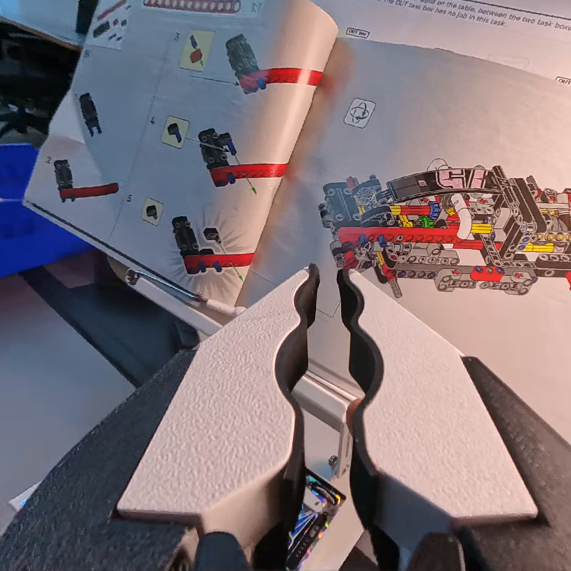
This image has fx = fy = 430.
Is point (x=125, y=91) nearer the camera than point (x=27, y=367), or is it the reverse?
Point (x=125, y=91)
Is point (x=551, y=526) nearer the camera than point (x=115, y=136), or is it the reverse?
Point (x=551, y=526)
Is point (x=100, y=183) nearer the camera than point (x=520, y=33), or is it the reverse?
Point (x=520, y=33)
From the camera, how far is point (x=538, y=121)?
~20.9 cm
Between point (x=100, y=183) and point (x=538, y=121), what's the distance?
~30.5 cm
